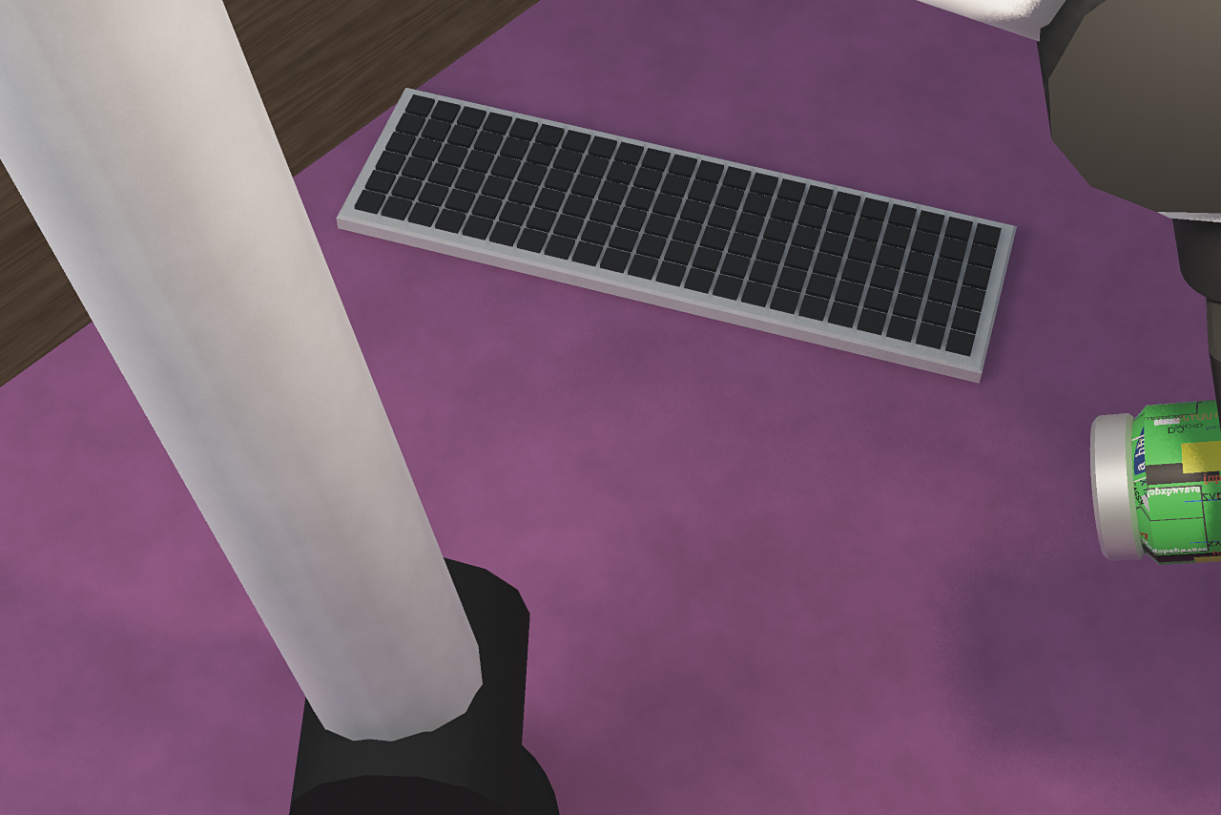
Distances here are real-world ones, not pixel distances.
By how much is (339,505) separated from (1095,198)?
765 mm

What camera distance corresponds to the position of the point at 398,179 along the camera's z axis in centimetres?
126.5

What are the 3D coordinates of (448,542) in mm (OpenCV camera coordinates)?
(-96, 80, 1114)

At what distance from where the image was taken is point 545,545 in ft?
3.653

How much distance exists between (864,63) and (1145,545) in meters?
0.729

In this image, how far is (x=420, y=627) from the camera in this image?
0.760m

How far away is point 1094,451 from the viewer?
0.697 meters

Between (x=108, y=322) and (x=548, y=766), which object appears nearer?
(x=108, y=322)

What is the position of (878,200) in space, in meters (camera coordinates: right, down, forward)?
(0.179, -0.138, 1.259)

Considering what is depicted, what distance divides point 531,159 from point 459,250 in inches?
3.49

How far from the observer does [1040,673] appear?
3.497 ft

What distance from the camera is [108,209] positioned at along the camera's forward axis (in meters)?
0.541

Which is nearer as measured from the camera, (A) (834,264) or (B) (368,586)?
(B) (368,586)

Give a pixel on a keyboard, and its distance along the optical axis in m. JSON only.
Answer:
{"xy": [686, 232], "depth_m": 1.240}

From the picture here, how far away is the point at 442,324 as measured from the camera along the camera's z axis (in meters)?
1.213

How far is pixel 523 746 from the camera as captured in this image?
39.39 inches

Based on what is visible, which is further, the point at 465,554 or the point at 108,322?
the point at 465,554

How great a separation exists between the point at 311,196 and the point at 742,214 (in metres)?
0.293
